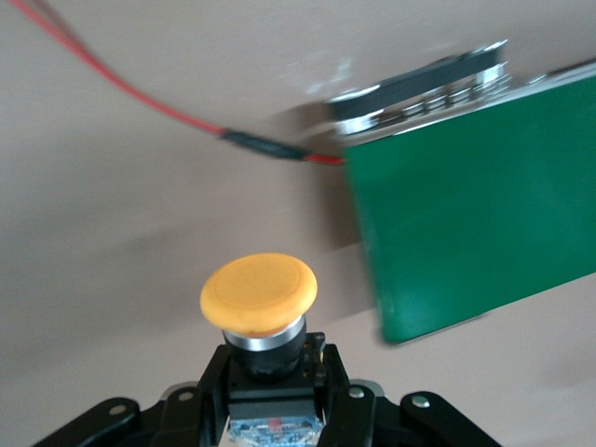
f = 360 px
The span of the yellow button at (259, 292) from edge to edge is 39 millimeters.
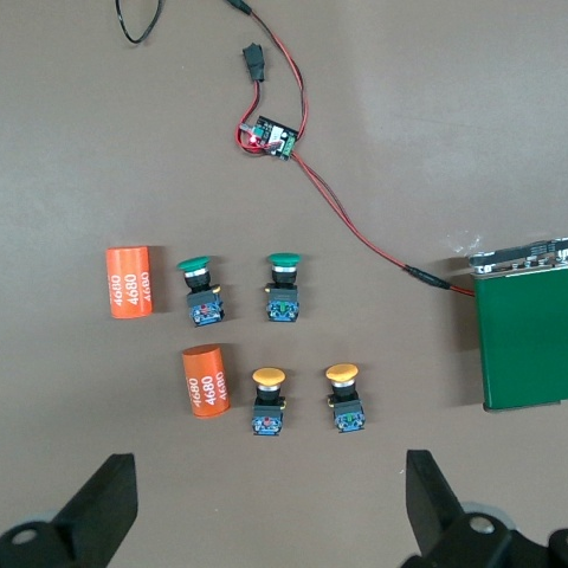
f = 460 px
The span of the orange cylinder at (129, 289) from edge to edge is 44 millimeters.
